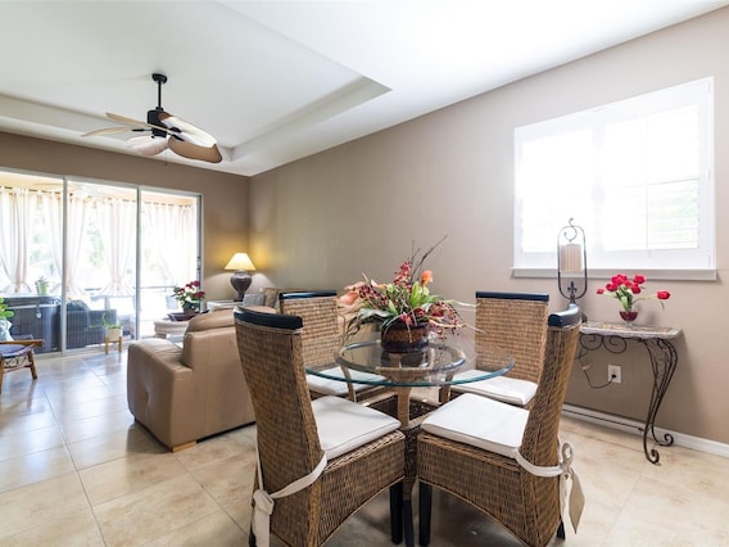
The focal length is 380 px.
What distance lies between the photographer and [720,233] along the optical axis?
2236 millimetres

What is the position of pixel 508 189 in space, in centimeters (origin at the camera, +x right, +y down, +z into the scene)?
(122, -71, 316)

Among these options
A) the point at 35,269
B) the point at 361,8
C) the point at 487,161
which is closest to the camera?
the point at 361,8

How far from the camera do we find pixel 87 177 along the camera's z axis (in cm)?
513

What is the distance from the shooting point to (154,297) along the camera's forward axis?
5.80 meters

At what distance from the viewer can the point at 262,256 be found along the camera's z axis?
21.1 feet

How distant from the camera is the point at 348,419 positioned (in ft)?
5.15

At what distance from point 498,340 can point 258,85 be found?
10.5 ft

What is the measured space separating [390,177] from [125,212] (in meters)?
4.02

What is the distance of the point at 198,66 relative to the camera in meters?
3.31

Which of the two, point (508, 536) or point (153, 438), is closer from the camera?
point (508, 536)

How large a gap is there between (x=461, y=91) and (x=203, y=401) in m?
3.21

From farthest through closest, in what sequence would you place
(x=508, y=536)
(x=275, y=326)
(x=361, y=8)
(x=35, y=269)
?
(x=35, y=269) → (x=361, y=8) → (x=508, y=536) → (x=275, y=326)

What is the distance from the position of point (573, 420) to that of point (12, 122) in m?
6.24

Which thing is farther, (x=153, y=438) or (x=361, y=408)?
(x=153, y=438)

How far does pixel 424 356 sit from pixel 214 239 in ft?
17.9

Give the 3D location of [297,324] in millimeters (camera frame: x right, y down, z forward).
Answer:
(-204, 154, 1147)

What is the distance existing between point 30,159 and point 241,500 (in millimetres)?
5172

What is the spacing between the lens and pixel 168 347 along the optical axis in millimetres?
2663

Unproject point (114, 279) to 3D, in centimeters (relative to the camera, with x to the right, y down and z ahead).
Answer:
(-356, 8, 544)

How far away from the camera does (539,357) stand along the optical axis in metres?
2.14

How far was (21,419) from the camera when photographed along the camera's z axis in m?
2.87

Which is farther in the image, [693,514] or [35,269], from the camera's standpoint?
[35,269]
